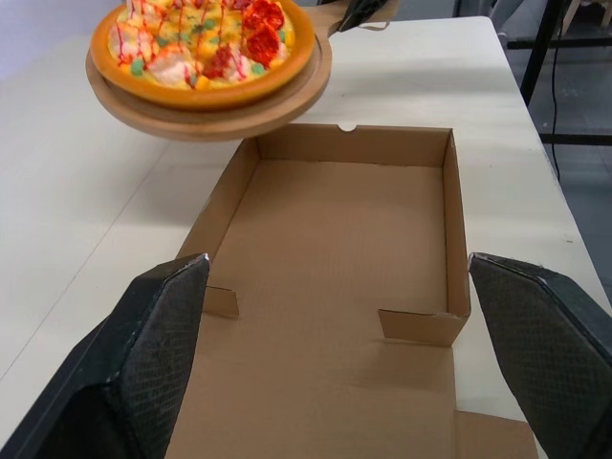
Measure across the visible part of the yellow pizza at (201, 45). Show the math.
Real size: about 13.8 cm
Edges: (108, 45), (294, 45)
Size in pixels = 294 - 108 = 186 px
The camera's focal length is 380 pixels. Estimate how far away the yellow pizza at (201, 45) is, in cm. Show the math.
Distance from the camera = focal length * real size / size in pixels = 380 * 13.8 / 186 = 28.2 cm
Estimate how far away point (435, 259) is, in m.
0.289
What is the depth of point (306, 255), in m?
0.308
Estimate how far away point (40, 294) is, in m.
0.316
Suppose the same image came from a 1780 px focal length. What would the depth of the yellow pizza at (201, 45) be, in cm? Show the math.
Distance from the camera = focal length * real size / size in pixels = 1780 * 13.8 / 186 = 132.1 cm
